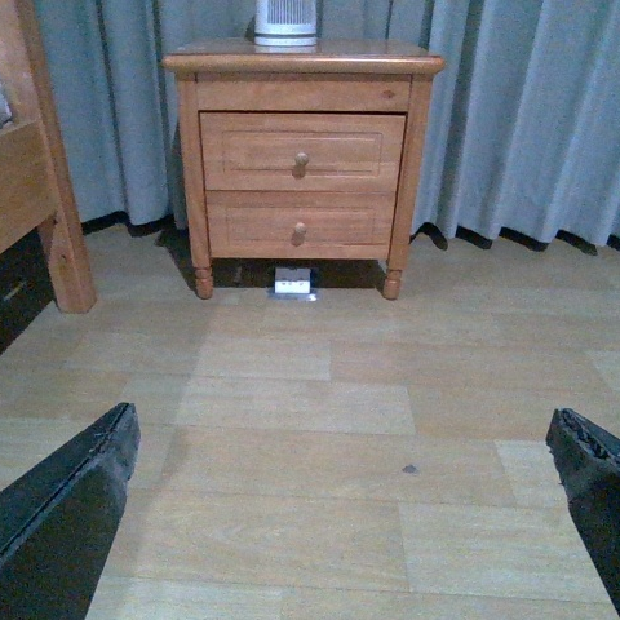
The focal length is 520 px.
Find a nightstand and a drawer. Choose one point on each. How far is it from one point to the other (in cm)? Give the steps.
Nightstand: pixel (302, 138), depth ≈ 96.0 cm
Drawer: pixel (271, 151), depth ≈ 97.3 cm
Offset in the image plane ≈ 6.2 cm
Depth offset = 97.3 − 96.0 = 1.3 cm
Straight-line distance = √(offset in the image plane² + depth offset²) = √(6.2² + 1.3²) = 6.3 cm
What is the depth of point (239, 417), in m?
0.850
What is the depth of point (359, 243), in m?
1.072
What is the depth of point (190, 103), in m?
0.929
